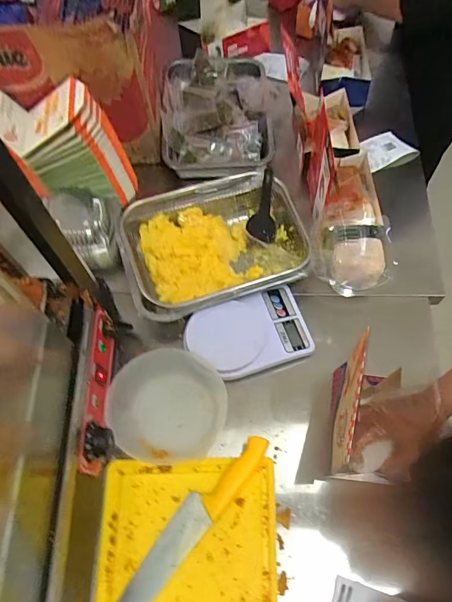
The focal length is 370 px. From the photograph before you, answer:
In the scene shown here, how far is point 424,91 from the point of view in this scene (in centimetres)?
114.4

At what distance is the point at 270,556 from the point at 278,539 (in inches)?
0.99

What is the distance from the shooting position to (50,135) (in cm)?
70.5

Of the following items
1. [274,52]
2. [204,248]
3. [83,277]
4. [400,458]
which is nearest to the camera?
[400,458]

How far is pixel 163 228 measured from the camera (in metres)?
0.726

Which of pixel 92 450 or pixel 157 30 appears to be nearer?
pixel 92 450

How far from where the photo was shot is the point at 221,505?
0.480 m

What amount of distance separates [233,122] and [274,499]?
0.724 metres

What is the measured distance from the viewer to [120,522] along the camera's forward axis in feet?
1.584

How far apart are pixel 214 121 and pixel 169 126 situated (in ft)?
0.293

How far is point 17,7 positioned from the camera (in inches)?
32.46

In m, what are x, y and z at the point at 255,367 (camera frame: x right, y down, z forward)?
(0.050, 0.118, 0.584)

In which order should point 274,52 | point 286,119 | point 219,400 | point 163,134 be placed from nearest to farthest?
point 219,400, point 163,134, point 286,119, point 274,52

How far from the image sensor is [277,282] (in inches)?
25.39

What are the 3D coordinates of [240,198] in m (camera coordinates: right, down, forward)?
(0.036, -0.160, 0.762)

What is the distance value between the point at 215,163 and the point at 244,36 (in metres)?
0.373

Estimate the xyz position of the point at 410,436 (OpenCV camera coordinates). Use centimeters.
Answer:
(24.2, 18.0, 43.0)

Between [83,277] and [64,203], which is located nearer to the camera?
[83,277]

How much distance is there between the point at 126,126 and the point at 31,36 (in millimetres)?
163

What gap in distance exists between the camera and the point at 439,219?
199.7cm

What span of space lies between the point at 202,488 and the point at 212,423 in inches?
4.07

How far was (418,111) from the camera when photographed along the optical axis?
1.194 meters

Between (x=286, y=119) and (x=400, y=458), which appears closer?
(x=400, y=458)
